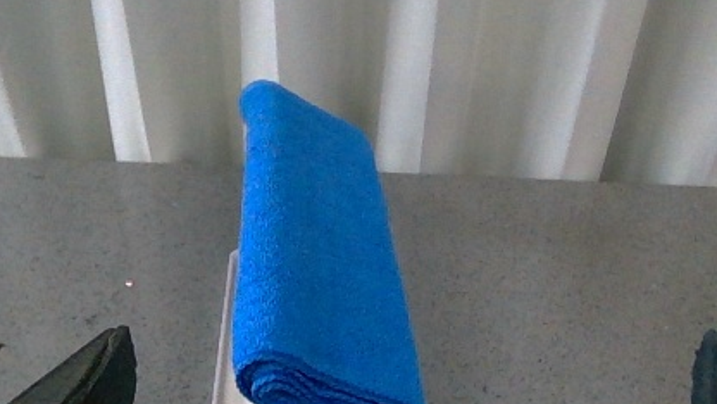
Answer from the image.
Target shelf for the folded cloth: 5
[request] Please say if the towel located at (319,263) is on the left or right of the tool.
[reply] Left.
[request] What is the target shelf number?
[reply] The target shelf number is 5.
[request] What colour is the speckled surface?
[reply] The speckled surface is grey.
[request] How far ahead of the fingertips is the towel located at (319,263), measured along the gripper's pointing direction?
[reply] 8.7 inches.
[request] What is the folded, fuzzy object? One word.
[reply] Towel
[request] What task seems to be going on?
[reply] The gripper seems to be handling a folded cloth on a flat surface.
